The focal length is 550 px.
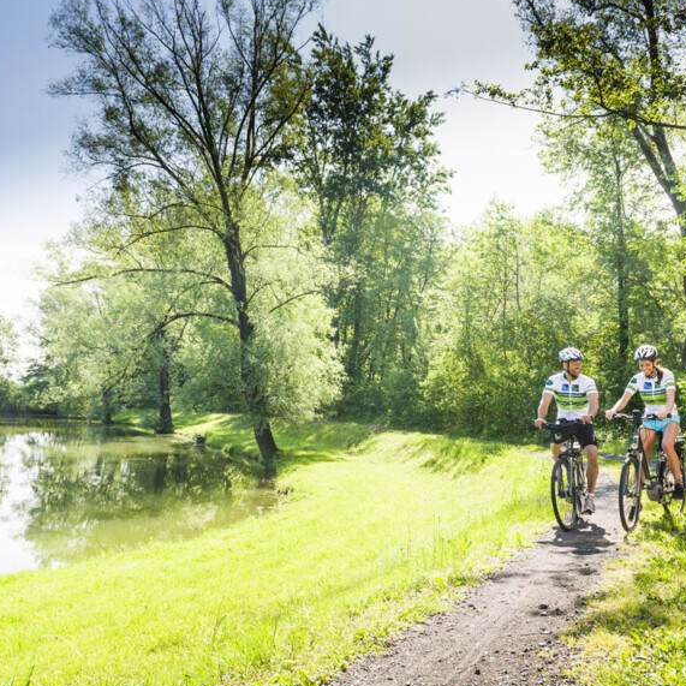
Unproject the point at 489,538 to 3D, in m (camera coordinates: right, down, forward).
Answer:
(2.16, 2.89, 7.97)

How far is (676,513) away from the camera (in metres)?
8.21

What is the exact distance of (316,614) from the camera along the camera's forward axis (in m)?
6.13

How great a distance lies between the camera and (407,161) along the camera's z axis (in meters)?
34.3

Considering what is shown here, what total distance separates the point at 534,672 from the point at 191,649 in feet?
13.7

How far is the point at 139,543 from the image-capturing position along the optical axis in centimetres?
1375

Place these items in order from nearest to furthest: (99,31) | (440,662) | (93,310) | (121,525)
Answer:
(440,662), (121,525), (99,31), (93,310)

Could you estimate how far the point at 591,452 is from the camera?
7.98 meters

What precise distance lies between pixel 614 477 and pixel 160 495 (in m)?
14.9

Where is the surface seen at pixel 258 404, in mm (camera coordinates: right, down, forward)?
(-3624, 2649, 23634)

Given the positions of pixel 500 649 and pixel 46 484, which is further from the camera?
pixel 46 484

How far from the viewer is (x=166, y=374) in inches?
1411

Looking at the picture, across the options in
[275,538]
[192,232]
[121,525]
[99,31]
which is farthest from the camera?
[192,232]

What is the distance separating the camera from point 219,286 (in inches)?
986

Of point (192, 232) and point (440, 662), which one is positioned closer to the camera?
point (440, 662)

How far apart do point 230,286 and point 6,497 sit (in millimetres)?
11275

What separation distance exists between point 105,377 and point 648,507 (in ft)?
63.0

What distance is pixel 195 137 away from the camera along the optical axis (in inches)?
905

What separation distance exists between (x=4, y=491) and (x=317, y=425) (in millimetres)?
15909

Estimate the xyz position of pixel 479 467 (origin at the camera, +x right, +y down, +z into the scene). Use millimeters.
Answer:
(4144, 3777, 16363)

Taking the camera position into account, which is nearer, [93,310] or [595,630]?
[595,630]

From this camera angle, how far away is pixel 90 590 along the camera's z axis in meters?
9.90

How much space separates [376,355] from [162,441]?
15.8m
